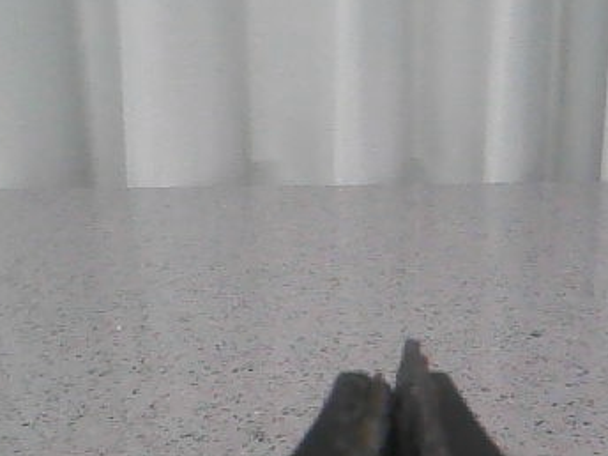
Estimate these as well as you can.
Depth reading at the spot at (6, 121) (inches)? 30.1 inches
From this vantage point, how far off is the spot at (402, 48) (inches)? 28.9 inches
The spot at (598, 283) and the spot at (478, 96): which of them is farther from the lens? The spot at (478, 96)
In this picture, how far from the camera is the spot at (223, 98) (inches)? 29.6 inches
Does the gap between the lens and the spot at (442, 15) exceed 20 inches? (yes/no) Yes
